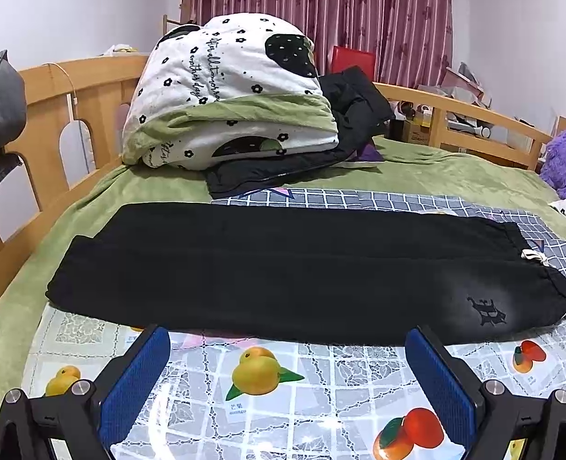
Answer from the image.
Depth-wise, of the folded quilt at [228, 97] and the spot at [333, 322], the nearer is the spot at [333, 322].
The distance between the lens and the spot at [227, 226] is 0.511 metres.
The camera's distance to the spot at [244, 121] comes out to 0.649 metres.
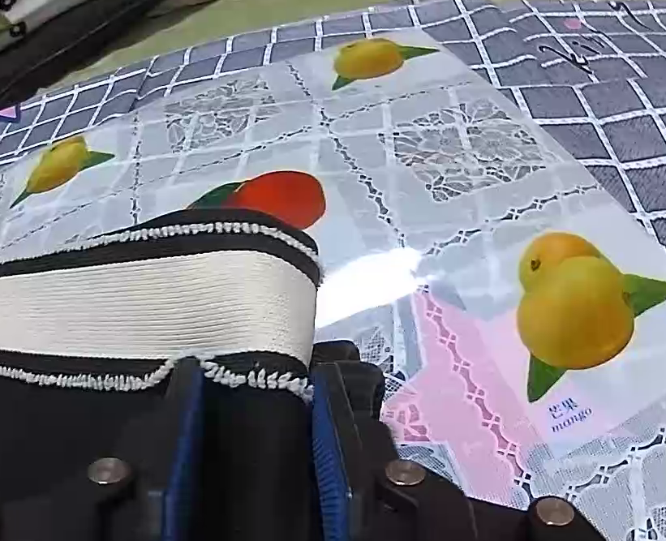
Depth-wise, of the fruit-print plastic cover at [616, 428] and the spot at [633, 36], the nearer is the fruit-print plastic cover at [616, 428].
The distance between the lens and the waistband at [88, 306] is 0.144 metres.
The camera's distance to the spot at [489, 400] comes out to 0.169 metres.
